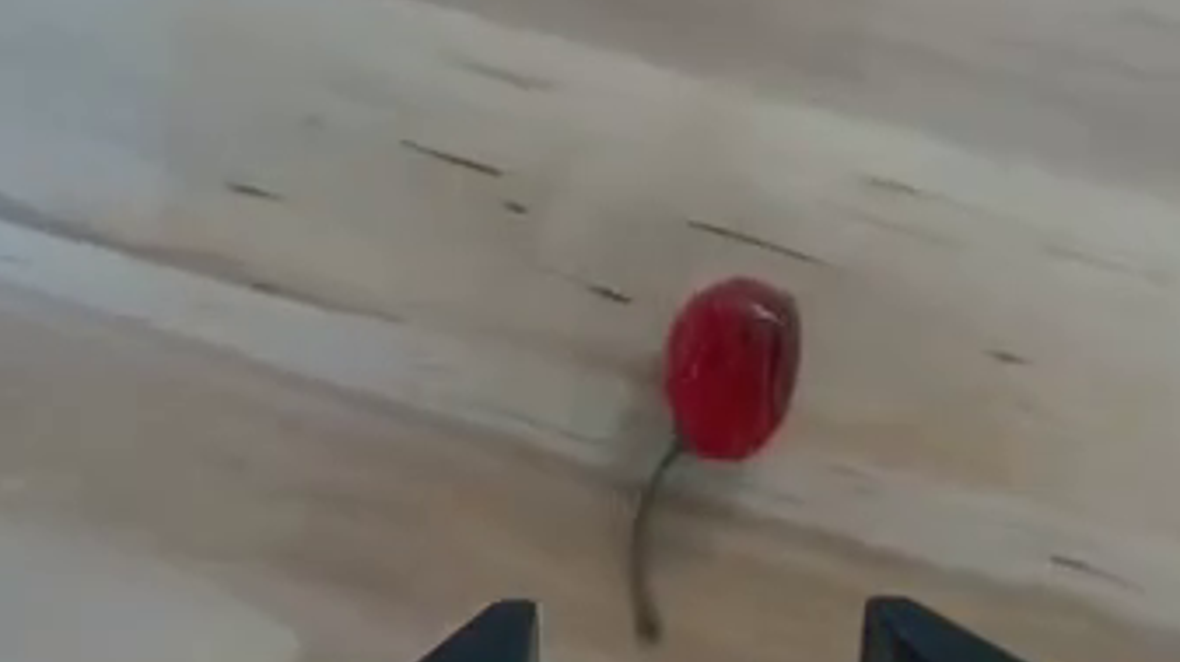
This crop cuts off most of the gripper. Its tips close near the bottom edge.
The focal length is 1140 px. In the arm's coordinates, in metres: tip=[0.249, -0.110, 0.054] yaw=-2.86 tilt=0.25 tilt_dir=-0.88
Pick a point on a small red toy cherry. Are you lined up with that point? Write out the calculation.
Small red toy cherry: pixel (730, 373)
Spot straight below the gripper: (718, 516)
Gap right in the picture ≈ 0.002 m
Gap up in the picture ≈ 0.023 m
Picture right, in the arm's axes = (cos(yaw), sin(yaw)) = (cos(-2.86), sin(-2.86)) = (-0.961, -0.278)
Picture up, in the arm's axes = (-sin(yaw), cos(yaw)) = (0.278, -0.961)
Move = gap right × picture right + gap up × picture up = 0.002 × (-0.961, -0.278) + 0.023 × (0.278, -0.961) = (0.004, -0.023) m
Target = tip + move = (0.249, -0.110) + (0.004, -0.023) = (0.253, -0.133) m
Length of the move = √(0.004² + (-0.023)²) = 0.023 m
Lined up (within 0.02 m)? 0.023 ≥ 0.02, so no
